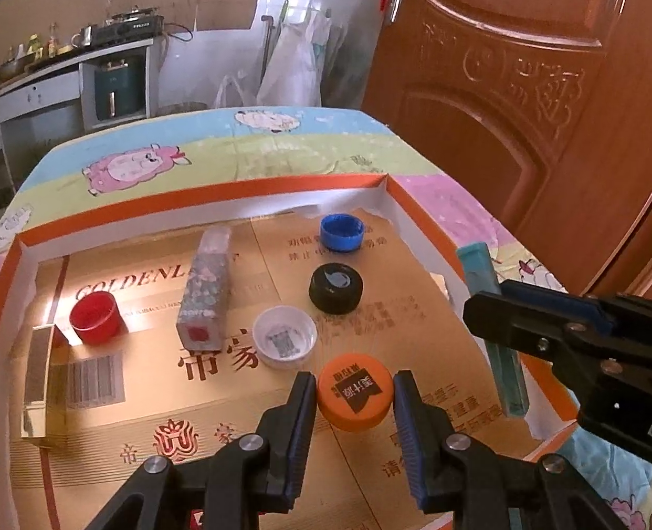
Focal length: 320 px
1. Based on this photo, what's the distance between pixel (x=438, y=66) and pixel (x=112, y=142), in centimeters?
About 68.6 cm, straight-line.
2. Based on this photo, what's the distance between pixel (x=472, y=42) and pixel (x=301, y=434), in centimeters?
About 75.7 cm, straight-line.
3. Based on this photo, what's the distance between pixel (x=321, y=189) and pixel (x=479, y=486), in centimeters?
About 21.9 cm, straight-line.
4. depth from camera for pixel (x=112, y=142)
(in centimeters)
33.9 cm.
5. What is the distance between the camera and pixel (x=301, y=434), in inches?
It's roughly 3.2 in from the lens.
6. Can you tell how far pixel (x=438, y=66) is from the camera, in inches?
Pixel (x=438, y=66) sits about 24.8 in away.
